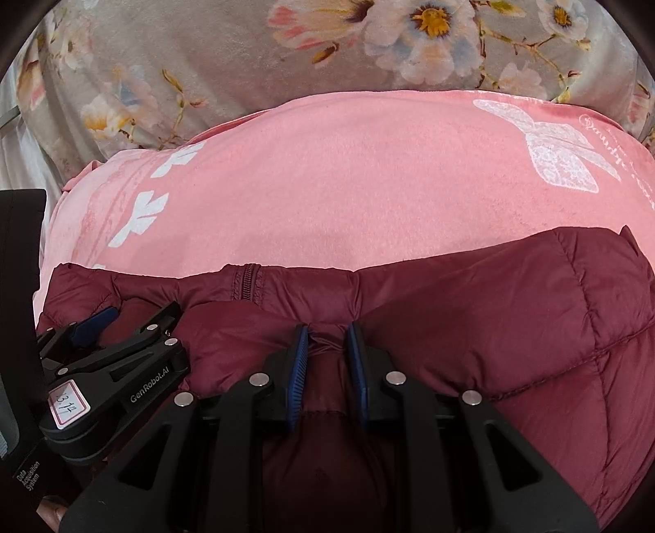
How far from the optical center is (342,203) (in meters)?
0.212

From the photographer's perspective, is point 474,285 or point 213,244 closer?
point 474,285

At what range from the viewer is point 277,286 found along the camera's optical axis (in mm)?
139

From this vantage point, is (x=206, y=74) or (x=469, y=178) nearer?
(x=469, y=178)

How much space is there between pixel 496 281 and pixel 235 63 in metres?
0.470

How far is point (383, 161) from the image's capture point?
9.14 inches

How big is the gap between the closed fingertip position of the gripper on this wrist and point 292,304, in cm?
2.6

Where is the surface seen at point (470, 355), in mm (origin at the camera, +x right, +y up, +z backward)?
(62, -38, -91)

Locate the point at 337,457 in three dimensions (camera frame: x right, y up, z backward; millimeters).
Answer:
(4, -79, -83)

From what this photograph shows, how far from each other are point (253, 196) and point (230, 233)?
5.3cm

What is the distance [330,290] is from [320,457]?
8.5 centimetres

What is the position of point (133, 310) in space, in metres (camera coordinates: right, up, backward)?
(-0.150, -0.034, -0.151)

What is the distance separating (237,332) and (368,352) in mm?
69

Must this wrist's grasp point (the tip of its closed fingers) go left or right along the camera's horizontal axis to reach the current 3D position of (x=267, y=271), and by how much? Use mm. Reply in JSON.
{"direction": "left", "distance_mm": 36}

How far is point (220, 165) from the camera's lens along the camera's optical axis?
0.313 metres

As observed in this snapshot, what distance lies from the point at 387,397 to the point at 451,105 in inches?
16.35

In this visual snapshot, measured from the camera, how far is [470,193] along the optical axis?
0.608ft

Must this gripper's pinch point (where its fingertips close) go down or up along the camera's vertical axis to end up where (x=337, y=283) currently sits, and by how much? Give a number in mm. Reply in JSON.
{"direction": "up", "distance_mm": 27}

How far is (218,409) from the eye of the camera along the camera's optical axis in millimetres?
66

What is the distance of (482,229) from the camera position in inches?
6.35

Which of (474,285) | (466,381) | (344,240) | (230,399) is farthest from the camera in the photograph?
(344,240)

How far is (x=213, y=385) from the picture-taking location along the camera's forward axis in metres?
0.104

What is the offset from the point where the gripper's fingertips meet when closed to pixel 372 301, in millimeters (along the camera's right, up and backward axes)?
(23, 18, -2)

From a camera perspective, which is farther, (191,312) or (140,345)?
(191,312)

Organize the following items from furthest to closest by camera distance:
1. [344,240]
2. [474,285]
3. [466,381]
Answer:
[344,240]
[474,285]
[466,381]

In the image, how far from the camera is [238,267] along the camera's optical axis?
0.149 meters

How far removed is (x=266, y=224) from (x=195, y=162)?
0.240 metres
